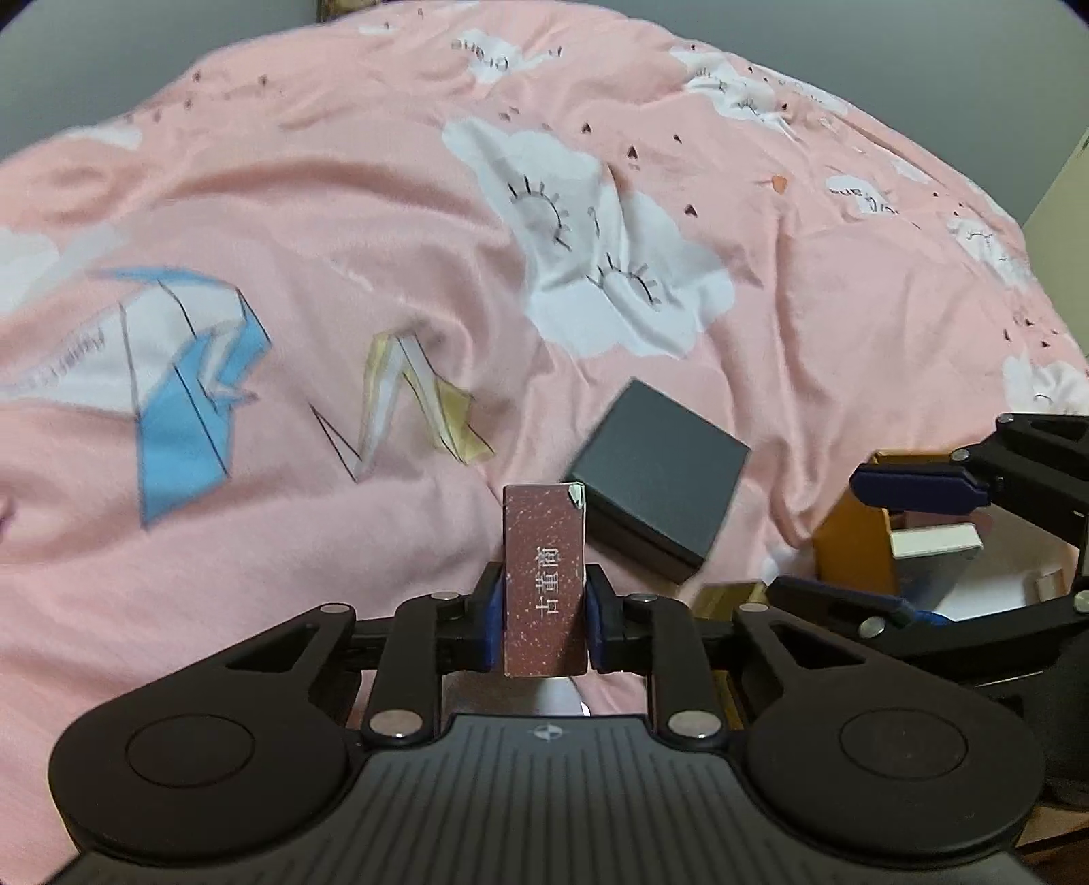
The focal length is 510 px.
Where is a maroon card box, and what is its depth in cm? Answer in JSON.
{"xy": [545, 579], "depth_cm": 13.3}
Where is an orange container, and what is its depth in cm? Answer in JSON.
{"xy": [855, 545], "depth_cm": 22.3}
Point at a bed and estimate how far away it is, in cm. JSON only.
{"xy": [339, 171], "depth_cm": 24.9}
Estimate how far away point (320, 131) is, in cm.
27.0
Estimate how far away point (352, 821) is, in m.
0.042
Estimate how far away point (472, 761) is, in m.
0.054
